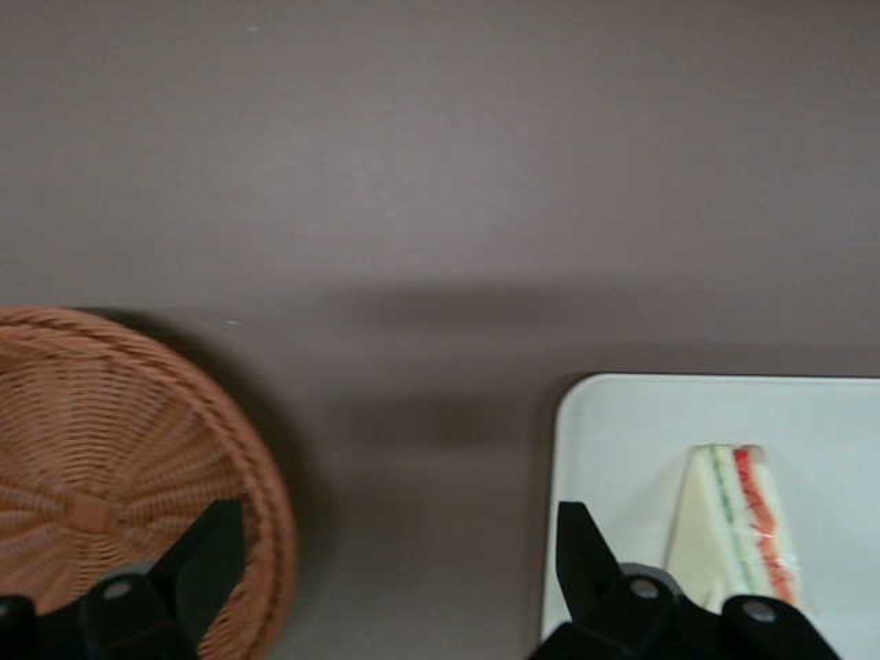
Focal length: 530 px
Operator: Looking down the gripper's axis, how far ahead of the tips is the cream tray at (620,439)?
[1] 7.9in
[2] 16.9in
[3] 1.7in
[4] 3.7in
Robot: 1
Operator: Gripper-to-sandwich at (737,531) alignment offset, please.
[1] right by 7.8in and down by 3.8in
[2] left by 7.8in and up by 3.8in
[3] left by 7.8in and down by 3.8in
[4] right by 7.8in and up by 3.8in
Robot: 1
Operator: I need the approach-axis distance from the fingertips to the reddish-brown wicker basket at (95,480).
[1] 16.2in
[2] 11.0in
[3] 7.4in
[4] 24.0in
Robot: 3
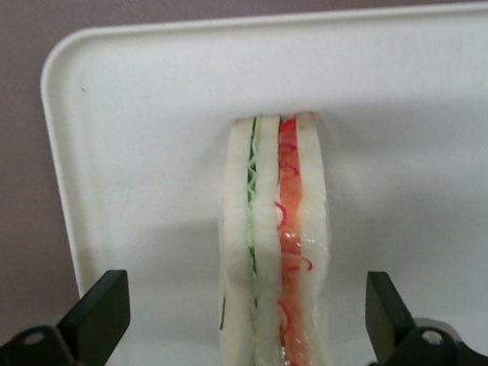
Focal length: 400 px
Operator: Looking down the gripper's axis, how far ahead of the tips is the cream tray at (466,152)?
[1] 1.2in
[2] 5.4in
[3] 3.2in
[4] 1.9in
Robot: 3
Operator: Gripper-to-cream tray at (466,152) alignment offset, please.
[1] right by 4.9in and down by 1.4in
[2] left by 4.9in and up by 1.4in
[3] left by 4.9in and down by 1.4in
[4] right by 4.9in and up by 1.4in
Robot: 4
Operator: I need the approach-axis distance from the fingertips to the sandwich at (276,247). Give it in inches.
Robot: 0.3in
